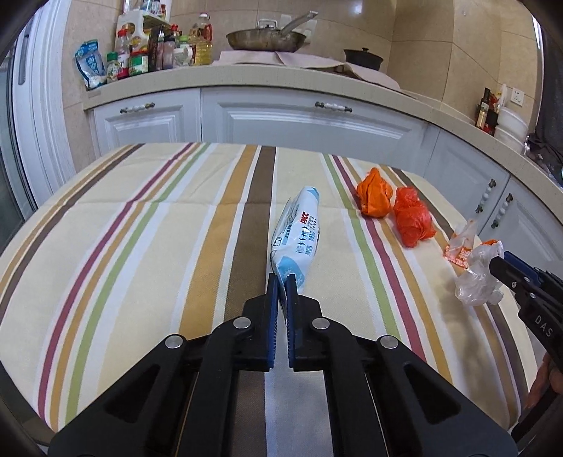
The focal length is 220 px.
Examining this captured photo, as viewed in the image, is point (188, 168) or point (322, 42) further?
point (322, 42)

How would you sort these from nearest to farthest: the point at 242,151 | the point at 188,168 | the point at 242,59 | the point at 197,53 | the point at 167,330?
the point at 167,330
the point at 188,168
the point at 242,151
the point at 242,59
the point at 197,53

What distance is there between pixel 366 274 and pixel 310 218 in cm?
8.2

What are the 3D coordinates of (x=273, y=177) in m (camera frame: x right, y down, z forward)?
(-0.013, -0.075, 0.318)

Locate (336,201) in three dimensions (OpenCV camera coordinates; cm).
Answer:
(7.4, -3.6, 28.5)

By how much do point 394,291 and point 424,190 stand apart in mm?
296

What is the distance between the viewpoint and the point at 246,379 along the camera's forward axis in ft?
0.37

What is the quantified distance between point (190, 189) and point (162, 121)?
1.394ft

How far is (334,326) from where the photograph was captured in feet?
0.25

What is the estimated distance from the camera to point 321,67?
0.52m

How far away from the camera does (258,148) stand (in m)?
0.42

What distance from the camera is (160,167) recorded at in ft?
1.06

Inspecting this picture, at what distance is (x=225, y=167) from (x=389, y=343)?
0.33m

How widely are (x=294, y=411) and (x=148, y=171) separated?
38.0cm

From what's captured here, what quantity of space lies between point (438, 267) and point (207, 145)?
1.495 ft

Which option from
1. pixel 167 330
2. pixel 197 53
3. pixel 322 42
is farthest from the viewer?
pixel 322 42

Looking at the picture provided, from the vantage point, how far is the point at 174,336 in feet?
0.22

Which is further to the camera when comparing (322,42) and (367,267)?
(322,42)

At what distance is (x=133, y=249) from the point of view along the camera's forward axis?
0.18 m

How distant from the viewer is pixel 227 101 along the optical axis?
0.53 metres

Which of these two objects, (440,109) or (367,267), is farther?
(440,109)

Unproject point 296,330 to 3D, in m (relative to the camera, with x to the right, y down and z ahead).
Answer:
(0.006, 0.040, 0.078)

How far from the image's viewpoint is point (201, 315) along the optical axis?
5.71 inches
